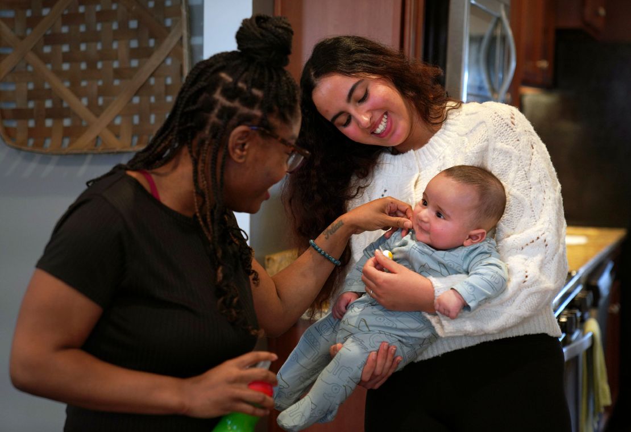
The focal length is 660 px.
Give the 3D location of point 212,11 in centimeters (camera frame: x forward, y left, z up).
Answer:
(213, 33, 66)

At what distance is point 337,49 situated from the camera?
1.59 meters

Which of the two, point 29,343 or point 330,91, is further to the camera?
point 330,91

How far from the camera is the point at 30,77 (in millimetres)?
2314

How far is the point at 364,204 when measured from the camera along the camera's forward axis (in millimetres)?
1596

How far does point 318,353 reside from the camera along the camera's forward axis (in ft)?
5.14

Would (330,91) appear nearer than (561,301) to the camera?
Yes

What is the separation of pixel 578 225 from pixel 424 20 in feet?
8.70

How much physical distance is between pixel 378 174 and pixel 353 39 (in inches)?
13.2

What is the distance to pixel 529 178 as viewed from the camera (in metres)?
1.48

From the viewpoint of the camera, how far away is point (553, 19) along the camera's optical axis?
4.05 meters

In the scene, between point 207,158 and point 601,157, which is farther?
point 601,157

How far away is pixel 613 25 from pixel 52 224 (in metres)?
3.87

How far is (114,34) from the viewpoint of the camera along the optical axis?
2.22 meters

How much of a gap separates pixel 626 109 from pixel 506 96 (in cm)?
159

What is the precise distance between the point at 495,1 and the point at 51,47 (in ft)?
5.68

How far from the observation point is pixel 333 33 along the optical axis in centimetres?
224

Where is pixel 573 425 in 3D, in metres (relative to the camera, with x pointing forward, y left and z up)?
(2.39, -0.93, -0.75)

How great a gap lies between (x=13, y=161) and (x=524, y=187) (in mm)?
1823

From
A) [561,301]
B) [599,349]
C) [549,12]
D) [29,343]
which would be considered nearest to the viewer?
[29,343]

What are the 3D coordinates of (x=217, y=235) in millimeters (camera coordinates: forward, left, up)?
(1146, 169, -34)

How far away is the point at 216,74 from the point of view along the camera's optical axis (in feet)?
3.66

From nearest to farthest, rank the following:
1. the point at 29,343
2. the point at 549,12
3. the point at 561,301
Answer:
the point at 29,343
the point at 561,301
the point at 549,12
